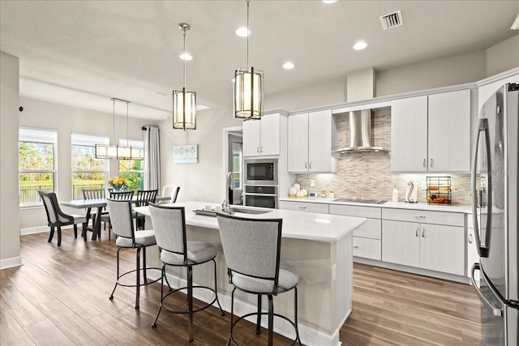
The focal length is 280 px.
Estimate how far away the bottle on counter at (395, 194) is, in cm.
414.5
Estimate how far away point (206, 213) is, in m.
2.81
